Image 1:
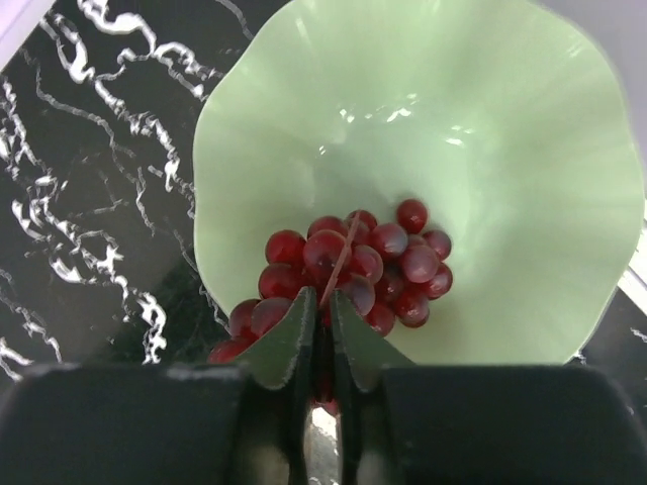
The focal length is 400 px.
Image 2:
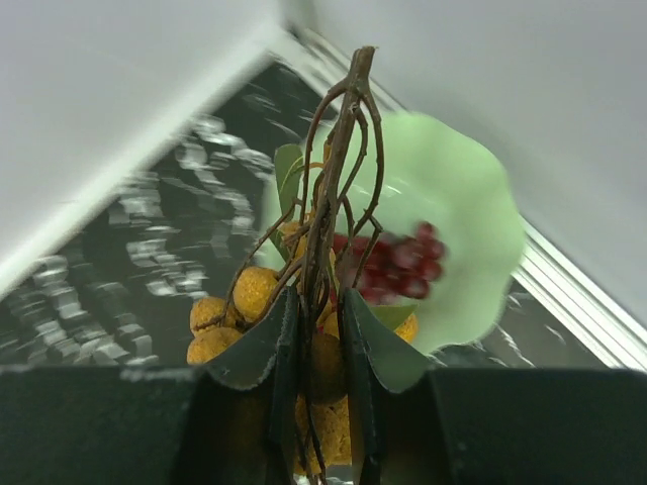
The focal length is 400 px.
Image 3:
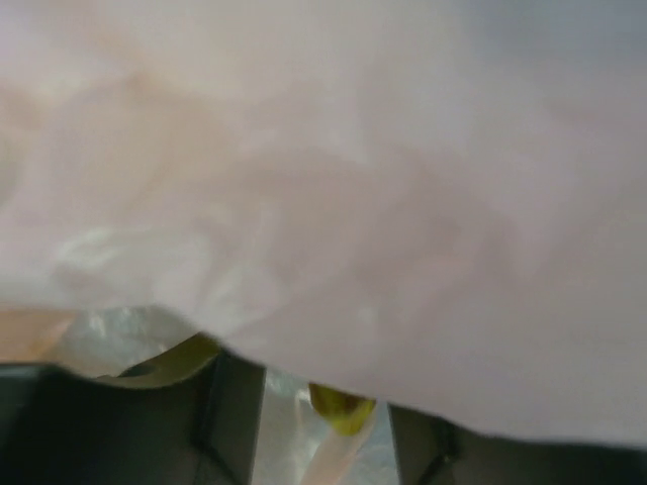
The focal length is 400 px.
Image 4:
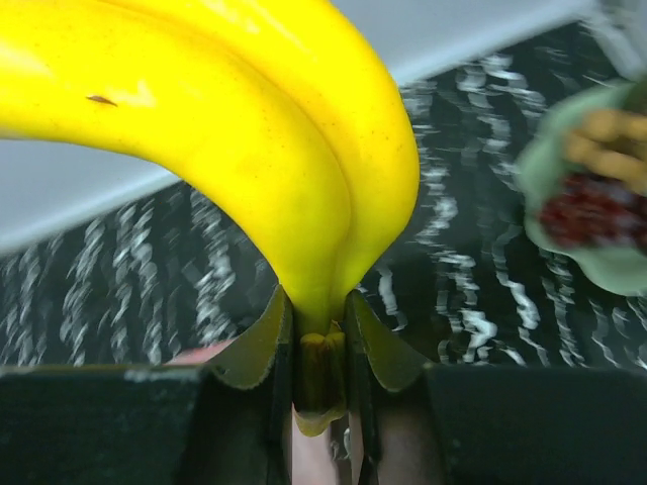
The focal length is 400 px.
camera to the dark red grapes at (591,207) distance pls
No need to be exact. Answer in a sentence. From the viewpoint of this photo, the dark red grapes at (591,207) are 34 cm away.
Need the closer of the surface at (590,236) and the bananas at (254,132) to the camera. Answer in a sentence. Checking the surface at (590,236) against the bananas at (254,132), the one with less depth is the bananas at (254,132).
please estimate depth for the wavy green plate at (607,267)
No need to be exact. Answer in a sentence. Along the camera's viewing axis, the wavy green plate at (607,267) is 37 cm out.
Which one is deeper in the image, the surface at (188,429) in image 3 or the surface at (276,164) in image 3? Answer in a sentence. Of the surface at (276,164) in image 3 and the surface at (188,429) in image 3, the more remote from the camera is the surface at (276,164) in image 3.
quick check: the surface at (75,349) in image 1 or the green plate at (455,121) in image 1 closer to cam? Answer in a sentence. Between the surface at (75,349) in image 1 and the green plate at (455,121) in image 1, the one that comes first in depth is the green plate at (455,121) in image 1.
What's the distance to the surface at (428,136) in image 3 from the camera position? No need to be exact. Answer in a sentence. The distance between the camera and the surface at (428,136) in image 3 comes out to 18 cm.
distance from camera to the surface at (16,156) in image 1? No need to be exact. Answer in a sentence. The surface at (16,156) in image 1 sits 29 cm from the camera.
